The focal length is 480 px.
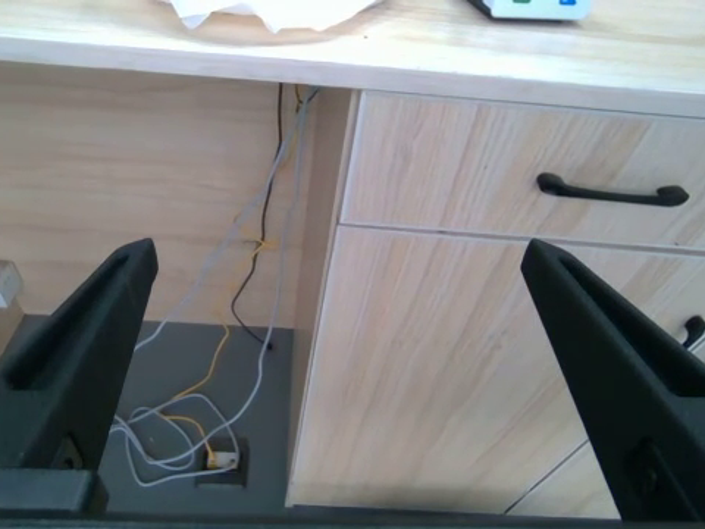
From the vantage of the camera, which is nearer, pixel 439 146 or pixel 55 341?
pixel 55 341

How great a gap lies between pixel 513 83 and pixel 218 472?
0.986 meters

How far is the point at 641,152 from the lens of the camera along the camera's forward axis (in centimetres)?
41.2

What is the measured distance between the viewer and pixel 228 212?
1032mm

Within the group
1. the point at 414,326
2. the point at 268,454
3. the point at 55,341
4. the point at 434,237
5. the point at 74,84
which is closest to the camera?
the point at 55,341

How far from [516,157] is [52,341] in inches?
15.04

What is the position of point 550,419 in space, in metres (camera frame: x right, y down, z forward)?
(0.274, 0.217, 0.720)

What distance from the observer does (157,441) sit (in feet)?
3.514

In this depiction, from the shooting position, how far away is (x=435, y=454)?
0.798 metres

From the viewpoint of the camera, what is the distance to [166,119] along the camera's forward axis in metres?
0.880

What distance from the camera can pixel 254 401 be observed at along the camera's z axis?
1162mm

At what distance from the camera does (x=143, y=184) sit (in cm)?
97.6

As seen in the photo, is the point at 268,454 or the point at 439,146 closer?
the point at 439,146

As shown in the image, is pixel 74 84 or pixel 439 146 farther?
pixel 74 84

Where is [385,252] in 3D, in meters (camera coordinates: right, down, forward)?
(0.030, -0.011, 0.475)

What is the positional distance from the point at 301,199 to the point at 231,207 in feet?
0.492

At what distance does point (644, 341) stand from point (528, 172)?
339 mm

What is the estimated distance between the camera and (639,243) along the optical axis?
0.482m

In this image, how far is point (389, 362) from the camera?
1.994 ft

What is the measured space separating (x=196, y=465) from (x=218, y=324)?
365mm

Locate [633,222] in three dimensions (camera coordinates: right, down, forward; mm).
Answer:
(247, -37, 465)

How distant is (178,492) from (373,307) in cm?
76.2

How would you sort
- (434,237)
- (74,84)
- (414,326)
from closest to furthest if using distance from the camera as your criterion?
(434,237), (414,326), (74,84)
